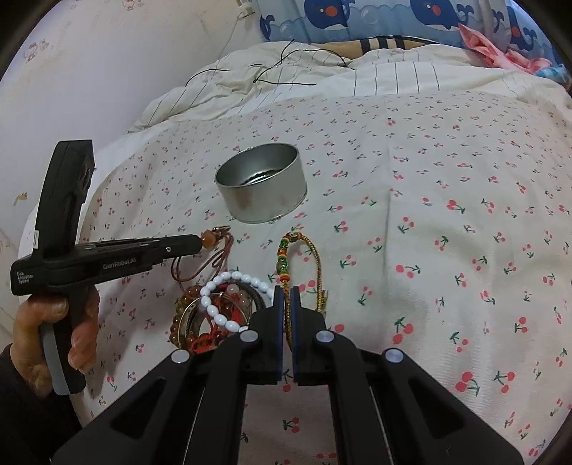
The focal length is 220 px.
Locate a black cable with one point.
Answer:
[271,68]

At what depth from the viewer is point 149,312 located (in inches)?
7.74

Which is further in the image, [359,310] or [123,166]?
[123,166]

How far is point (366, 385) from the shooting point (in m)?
0.052

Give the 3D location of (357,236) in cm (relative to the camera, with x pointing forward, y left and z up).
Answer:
(17.1, -5.6, 0.3)

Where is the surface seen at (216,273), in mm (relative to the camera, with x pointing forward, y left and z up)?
(203, 69, -33)

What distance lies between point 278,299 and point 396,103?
0.383m

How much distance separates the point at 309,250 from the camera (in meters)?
0.182

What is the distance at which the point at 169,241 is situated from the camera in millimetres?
173

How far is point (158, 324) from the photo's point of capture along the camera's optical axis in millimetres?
182

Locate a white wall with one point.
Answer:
[107, 72]

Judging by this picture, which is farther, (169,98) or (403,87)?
(169,98)

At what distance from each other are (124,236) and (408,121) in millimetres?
534

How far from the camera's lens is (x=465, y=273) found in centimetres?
12.1

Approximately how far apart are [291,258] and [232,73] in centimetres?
82.7

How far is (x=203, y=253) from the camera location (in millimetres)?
226

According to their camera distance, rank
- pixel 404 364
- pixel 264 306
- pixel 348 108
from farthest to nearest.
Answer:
pixel 348 108 → pixel 264 306 → pixel 404 364

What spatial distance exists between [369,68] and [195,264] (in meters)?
0.620

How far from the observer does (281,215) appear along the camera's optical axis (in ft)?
0.767
